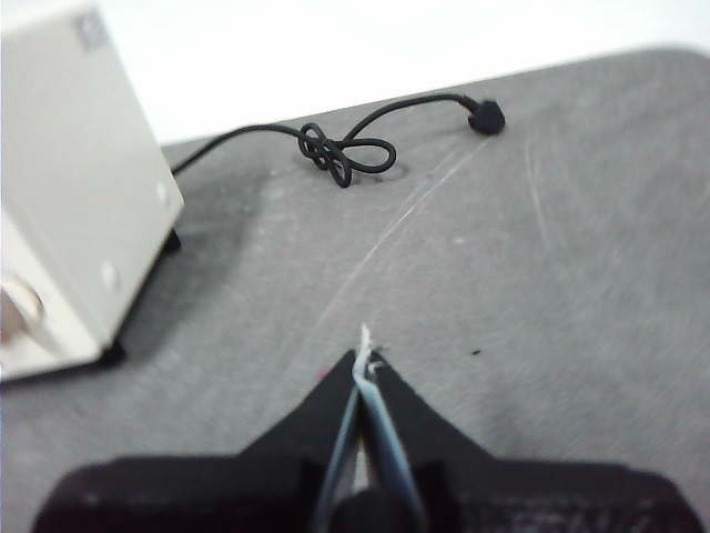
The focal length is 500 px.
distance from camera to the spot at pixel column 183, row 188?
A) 236 mm B) 149 mm C) 593 mm D) 374 mm
=> C
What's the distance from my viewpoint to the oven @ column 67, row 189?
A) 142 mm B) 305 mm C) 652 mm D) 67 mm
=> B
Which is the more distant of the spot at pixel column 19, row 432 and the spot at pixel column 382, row 491?
A) the spot at pixel column 19, row 432 B) the spot at pixel column 382, row 491
=> A
For this image, determine the depth of the spot at pixel column 417, row 442.
A) 83 mm B) 132 mm
=> A
